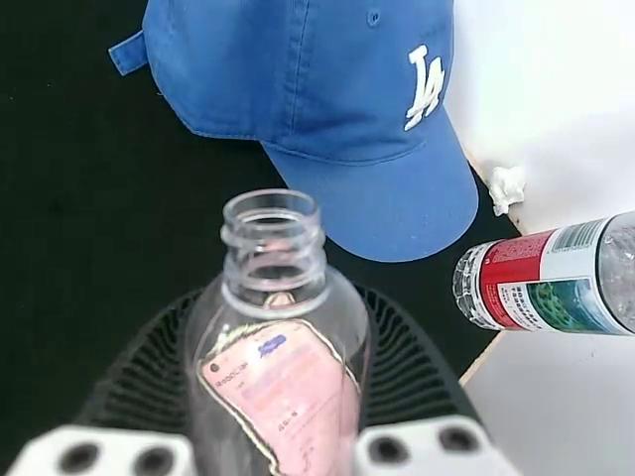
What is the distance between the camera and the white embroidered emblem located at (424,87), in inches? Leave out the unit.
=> 9.1
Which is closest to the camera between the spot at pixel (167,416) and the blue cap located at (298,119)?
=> spot at pixel (167,416)
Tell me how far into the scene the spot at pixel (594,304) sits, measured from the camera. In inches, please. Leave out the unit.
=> 8.3
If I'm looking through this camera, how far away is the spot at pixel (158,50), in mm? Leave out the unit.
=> 237
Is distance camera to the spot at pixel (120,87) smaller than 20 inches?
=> Yes.
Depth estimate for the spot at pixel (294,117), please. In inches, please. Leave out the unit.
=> 9.3
